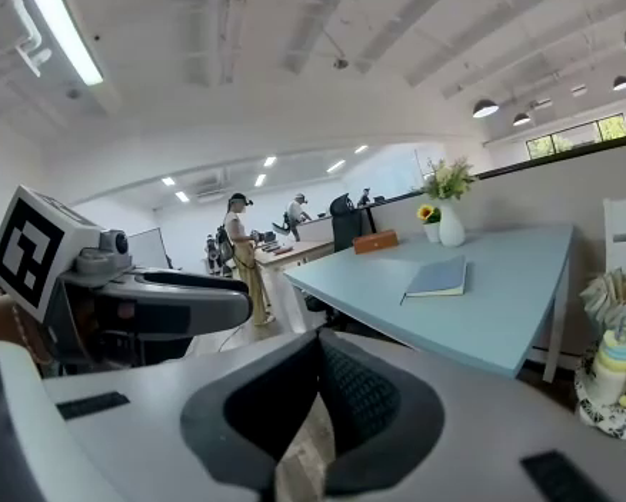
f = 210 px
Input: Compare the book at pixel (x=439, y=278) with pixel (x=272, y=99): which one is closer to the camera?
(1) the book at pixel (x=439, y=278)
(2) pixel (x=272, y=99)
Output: 1
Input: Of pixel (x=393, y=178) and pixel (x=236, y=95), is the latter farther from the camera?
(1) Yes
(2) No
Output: 2
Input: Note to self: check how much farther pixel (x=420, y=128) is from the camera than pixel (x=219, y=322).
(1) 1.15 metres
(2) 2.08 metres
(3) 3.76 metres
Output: 3
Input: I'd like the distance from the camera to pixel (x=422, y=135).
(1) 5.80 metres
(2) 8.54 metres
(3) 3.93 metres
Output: 3
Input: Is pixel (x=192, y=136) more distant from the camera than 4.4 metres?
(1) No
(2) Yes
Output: 1
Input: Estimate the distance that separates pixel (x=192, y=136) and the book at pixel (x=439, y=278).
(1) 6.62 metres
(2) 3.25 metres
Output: 2
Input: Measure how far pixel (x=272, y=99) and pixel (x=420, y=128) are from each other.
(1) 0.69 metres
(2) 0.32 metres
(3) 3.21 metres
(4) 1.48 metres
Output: 3
